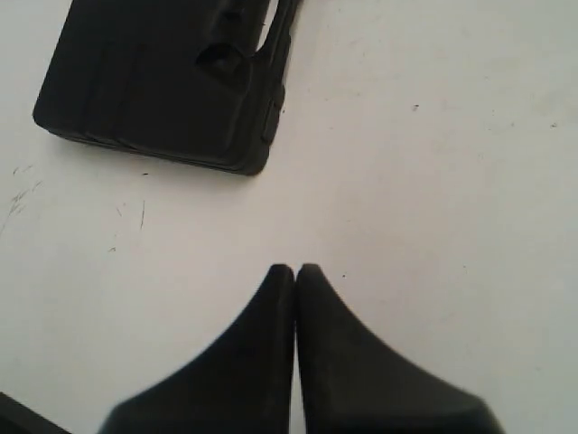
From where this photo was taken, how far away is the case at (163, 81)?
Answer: 34.8cm
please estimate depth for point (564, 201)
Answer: 27.7cm
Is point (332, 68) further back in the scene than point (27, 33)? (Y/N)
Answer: N
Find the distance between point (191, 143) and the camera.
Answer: 33.2cm
